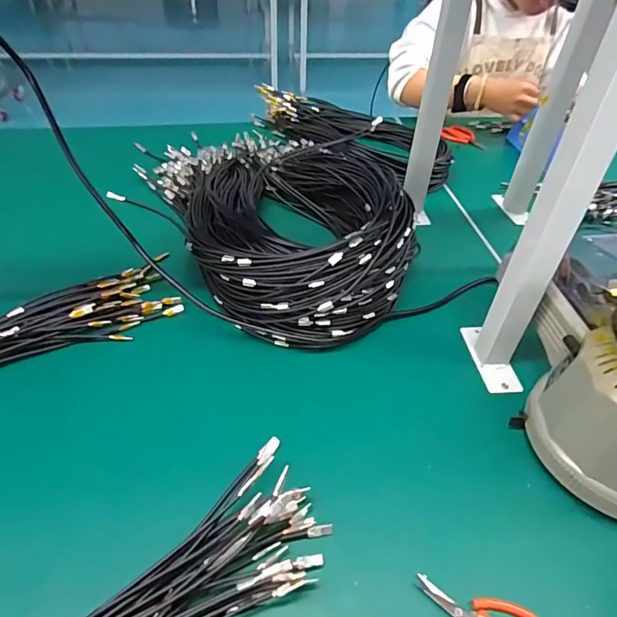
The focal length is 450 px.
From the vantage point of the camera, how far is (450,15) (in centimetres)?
58.0

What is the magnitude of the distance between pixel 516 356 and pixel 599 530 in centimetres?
19.6

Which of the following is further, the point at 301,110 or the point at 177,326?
the point at 301,110

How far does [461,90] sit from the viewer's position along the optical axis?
997mm

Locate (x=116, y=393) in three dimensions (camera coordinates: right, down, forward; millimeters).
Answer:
(-218, 96, 515)

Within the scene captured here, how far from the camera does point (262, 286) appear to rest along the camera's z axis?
51.5cm

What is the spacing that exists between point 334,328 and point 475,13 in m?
0.97

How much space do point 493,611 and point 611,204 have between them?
0.73 m

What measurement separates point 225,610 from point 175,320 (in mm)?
334

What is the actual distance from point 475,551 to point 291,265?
1.052ft

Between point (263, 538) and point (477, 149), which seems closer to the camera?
point (263, 538)

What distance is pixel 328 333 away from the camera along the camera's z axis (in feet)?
1.77

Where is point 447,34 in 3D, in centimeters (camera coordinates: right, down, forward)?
(18.2, -35.8, 59.5)

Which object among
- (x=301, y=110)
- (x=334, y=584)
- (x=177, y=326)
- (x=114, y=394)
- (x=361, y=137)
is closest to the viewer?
(x=334, y=584)

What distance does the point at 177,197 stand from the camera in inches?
31.60

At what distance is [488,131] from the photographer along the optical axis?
1096 mm

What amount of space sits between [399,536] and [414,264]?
1.390ft

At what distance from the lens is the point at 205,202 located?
0.64 meters

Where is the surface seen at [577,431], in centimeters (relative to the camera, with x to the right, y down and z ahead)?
(23.0, 10.5, 38.9)

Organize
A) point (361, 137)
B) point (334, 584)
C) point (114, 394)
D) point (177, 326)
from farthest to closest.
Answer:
point (361, 137) → point (177, 326) → point (114, 394) → point (334, 584)

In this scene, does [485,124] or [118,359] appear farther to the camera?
[485,124]

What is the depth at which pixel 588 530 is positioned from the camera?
0.40 meters

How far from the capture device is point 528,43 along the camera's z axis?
109.4 centimetres
